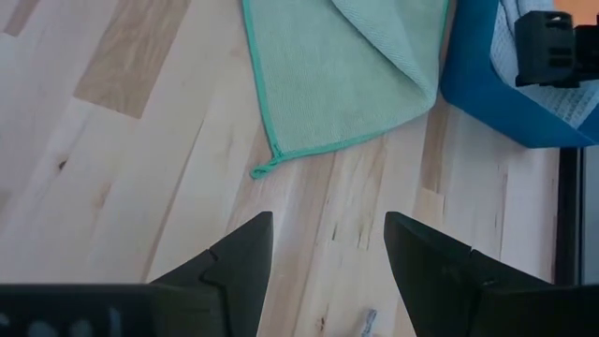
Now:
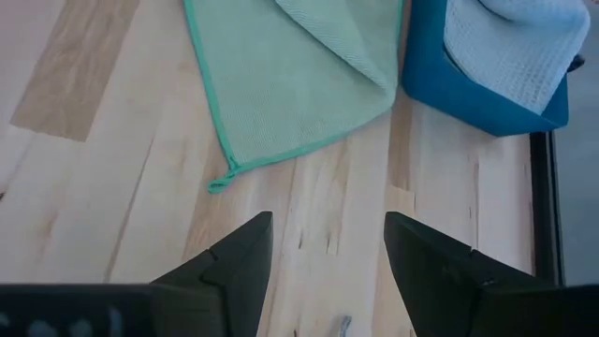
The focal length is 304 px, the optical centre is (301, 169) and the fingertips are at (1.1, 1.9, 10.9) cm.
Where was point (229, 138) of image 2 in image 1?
[274, 126]
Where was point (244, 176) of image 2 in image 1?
[285, 165]
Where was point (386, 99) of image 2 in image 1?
[426, 101]
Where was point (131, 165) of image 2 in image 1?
[181, 145]
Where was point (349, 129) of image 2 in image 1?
[388, 128]
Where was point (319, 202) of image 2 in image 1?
[354, 197]
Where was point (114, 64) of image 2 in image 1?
[171, 44]
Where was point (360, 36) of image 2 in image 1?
[406, 36]
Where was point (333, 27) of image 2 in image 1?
[381, 25]
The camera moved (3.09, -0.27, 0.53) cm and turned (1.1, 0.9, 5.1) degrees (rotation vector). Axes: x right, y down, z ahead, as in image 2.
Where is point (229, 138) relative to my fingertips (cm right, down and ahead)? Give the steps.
Same point in image 1: (274, 126)
Lens distortion: small
With the camera's turn undone = (274, 126) rotated by (-1.1, -0.9, -5.1) degrees = (266, 135)
Shift in x = 266 - 229 = 37 px
Pixels from centre = 266 - 301 = -35 px
Depth = (focal length · move right - pixels from centre · move ahead) / shift = (304 · 3.09 - (-35) · 0.53) / 37 = (939.36 - (-18.55)) / 37 = 957.91 / 37 = 25.9 cm
Right of the camera = (x - centre x) · depth / focal length = (229 - 301) · 25.9 / 304 = -6.1 cm
Down from the camera = (y - centre y) · depth / focal length = (138 - 169) · 25.9 / 304 = -2.6 cm
From the fingertips = (right, down, depth) - fingertips = (-6.1, -2.6, 25.9) - (1.1, 1.9, 10.9) = (-7.2, -4.5, 15.0) cm
Is that point where the fingertips would close? no
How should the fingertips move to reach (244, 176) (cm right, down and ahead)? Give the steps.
Same point in image 1: (285, 165)
Lens distortion: small
With the camera's turn undone = (285, 165) rotated by (-1.1, -0.9, -5.1) degrees = (280, 172)
Shift in x = 280 - 244 = 36 px
Pixels from centre = 280 - 301 = -21 px
Depth = (focal length · move right - pixels from centre · move ahead) / shift = (304 · 3.09 - (-21) · 0.53) / 36 = (939.36 - (-11.13)) / 36 = 950.49 / 36 = 26.4 cm
Right of the camera = (x - centre x) · depth / focal length = (244 - 301) · 26.4 / 304 = -5.0 cm
Down from the camera = (y - centre y) · depth / focal length = (176 - 169) · 26.4 / 304 = 0.6 cm
From the fingertips = (right, down, depth) - fingertips = (-5.0, 0.6, 26.4) - (1.1, 1.9, 10.9) = (-6.1, -1.3, 15.5) cm
Is that point where the fingertips would close? no
